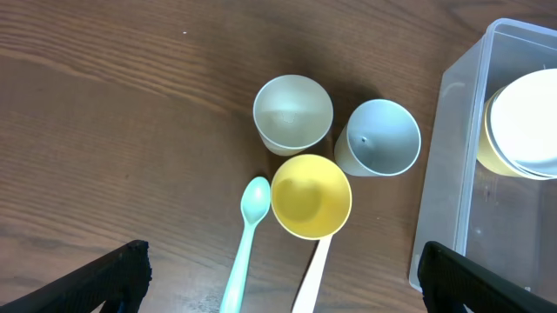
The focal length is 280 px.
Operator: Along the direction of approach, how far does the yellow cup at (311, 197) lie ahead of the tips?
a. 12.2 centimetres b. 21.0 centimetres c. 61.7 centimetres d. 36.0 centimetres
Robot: b
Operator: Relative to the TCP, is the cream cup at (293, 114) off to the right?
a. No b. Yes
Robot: b
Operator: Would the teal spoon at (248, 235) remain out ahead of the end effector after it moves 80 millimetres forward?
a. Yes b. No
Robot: a
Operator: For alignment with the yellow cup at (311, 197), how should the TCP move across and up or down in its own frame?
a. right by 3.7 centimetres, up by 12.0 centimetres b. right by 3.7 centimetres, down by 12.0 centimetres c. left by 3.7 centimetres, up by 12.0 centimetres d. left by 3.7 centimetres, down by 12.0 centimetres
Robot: b
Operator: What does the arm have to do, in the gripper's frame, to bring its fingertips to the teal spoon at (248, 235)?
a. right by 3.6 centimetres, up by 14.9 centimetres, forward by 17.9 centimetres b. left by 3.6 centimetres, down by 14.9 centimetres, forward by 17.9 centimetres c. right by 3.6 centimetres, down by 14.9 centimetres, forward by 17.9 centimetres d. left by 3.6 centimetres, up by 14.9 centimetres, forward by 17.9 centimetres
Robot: b
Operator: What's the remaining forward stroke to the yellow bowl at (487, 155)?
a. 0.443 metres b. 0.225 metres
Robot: b
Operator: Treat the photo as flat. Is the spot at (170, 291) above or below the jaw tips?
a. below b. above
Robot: a
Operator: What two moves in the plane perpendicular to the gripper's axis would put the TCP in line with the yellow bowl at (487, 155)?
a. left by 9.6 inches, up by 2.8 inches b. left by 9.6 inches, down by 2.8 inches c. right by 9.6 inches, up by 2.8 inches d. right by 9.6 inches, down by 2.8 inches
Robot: d
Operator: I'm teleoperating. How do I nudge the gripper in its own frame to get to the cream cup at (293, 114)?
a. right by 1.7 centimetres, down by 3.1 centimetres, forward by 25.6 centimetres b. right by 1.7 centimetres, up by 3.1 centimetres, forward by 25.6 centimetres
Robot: a
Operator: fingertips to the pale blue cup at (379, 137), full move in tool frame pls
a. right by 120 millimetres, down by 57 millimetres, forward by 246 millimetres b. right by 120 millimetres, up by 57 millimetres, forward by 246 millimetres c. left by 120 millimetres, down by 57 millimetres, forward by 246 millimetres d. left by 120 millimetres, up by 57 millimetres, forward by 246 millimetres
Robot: a
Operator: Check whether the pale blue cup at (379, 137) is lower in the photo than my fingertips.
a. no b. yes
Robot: a
